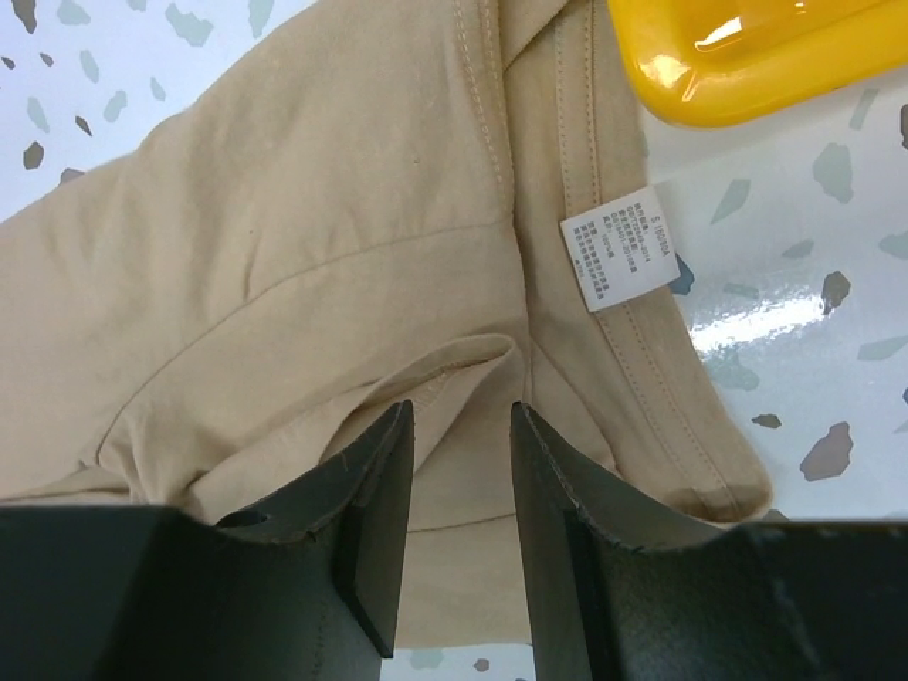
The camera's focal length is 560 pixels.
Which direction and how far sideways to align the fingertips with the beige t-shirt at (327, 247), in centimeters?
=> 5 centimeters left, approximately.
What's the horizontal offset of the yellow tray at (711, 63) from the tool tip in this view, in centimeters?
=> 5 centimeters right or so.
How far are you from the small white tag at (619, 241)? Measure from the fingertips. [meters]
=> About 0.07 meters.
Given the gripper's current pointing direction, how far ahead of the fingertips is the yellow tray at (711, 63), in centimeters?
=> Around 3 centimeters forward.
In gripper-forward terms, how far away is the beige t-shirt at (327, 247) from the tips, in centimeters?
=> I'd say 7 centimeters.
